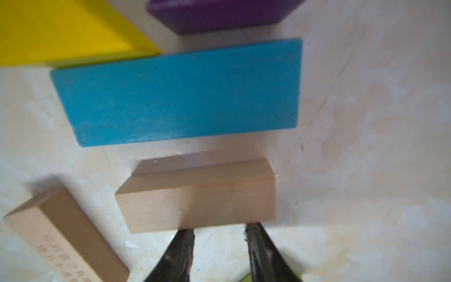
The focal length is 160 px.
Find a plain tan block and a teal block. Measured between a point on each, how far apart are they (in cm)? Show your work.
Plain tan block: at (227, 193), depth ~ 7.3 cm
Teal block: at (227, 90), depth ~ 5.8 cm
Gap in the image plane ~ 4.0 cm
Depth gap = 7.3 - 5.8 = 1.5 cm
Distance = sqrt(gap in the image plane**2 + depth gap**2) = sqrt(4.0**2 + 1.5**2) = 4.3 cm
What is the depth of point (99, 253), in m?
0.101
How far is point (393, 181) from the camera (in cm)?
8.6
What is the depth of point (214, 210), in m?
0.077
